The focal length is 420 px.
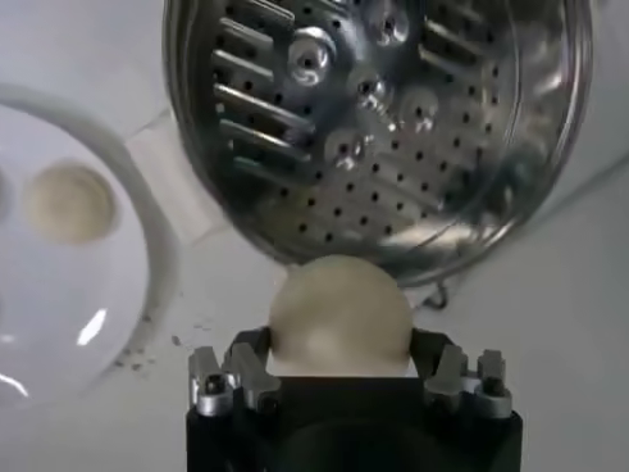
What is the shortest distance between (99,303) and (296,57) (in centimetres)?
34.9

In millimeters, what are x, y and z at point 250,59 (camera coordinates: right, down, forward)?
(-49, -134, 320)

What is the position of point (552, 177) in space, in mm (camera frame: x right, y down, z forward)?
(178, -44, 309)

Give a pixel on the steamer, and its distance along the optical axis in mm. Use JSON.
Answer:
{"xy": [381, 123], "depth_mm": 344}

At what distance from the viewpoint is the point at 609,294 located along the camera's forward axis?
0.622m

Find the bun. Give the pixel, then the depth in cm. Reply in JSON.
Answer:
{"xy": [341, 317], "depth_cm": 22.2}

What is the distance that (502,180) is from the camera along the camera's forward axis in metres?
0.337

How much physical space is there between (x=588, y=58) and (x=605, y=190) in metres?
0.362

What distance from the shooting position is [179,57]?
0.870ft

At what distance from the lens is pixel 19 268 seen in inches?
18.11

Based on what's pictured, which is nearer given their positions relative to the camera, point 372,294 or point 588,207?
point 372,294

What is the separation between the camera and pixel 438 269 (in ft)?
1.022

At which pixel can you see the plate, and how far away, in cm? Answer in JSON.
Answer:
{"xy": [46, 302], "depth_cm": 47.3}

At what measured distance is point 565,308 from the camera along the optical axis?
0.612 metres

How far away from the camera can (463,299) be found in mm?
575

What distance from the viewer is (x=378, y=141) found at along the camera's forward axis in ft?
1.136

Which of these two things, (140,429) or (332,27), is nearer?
(332,27)

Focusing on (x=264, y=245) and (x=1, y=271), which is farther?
(x=1, y=271)

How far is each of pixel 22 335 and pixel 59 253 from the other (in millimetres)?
108

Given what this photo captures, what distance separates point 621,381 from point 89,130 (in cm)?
84.6
